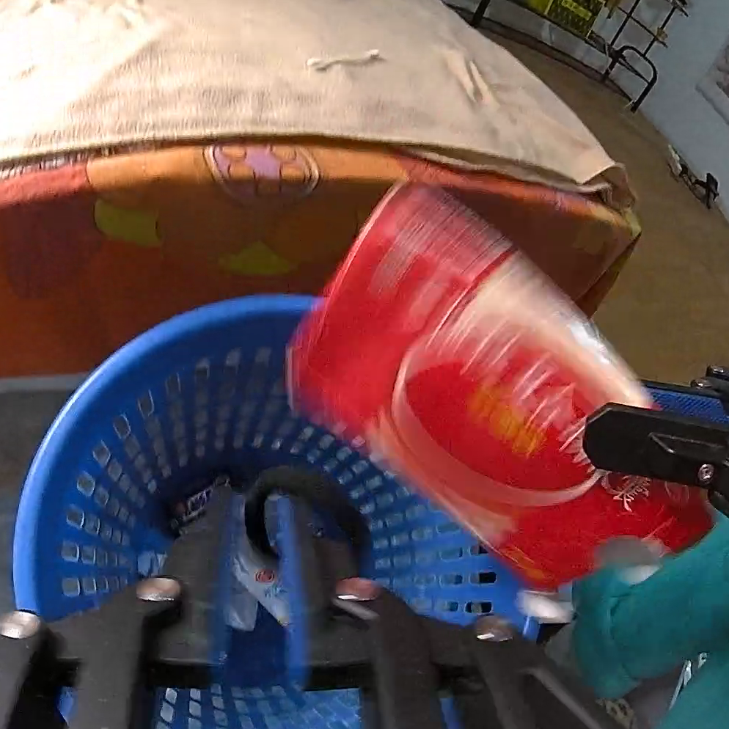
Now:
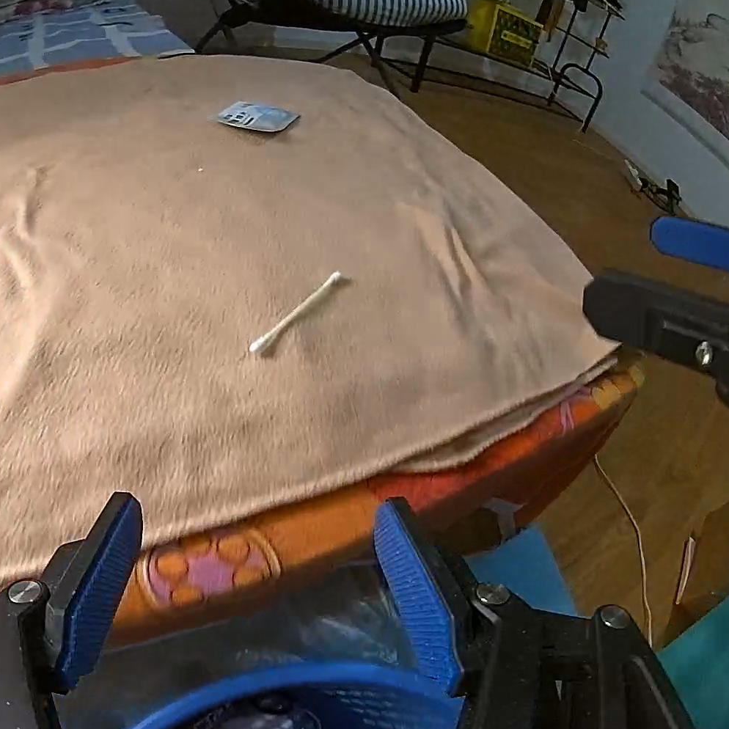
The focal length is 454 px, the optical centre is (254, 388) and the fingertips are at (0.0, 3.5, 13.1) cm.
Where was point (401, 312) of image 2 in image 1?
[424, 85]
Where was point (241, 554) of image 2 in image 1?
[289, 157]
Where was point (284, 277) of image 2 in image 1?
[335, 46]
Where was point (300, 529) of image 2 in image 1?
[336, 157]
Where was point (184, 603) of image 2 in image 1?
[238, 177]
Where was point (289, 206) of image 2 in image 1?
[342, 22]
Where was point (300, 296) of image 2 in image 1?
[346, 54]
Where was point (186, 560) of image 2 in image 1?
[245, 151]
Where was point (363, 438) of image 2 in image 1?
[388, 126]
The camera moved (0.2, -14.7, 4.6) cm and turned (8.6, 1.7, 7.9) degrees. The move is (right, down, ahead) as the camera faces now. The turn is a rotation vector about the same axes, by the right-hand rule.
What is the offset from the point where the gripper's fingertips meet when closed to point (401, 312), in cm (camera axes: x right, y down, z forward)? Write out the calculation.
Same point in image 1: (424, 85)
Lens distortion: too large to triangulate
Estimated depth ≈ 24.0 cm
Right of the camera ≈ 8.2 cm
Down from the camera ≈ -4.2 cm
From the fingertips = (right, down, depth) − fingertips = (8.2, -4.2, 24.0) − (0.0, 3.5, 13.1) = (8.2, -7.7, 10.9) cm
Between the fingers? no
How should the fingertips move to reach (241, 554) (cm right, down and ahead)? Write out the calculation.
Same point in image 1: (289, 157)
Lens distortion: too large to triangulate
Estimated depth ≈ 16.9 cm
Right of the camera ≈ -0.5 cm
Down from the camera ≈ 6.5 cm
From the fingertips = (right, down, depth) − fingertips = (-0.5, 6.5, 16.9) − (0.0, 3.5, 13.1) = (-0.5, 3.0, 3.8) cm
Between the fingers? no
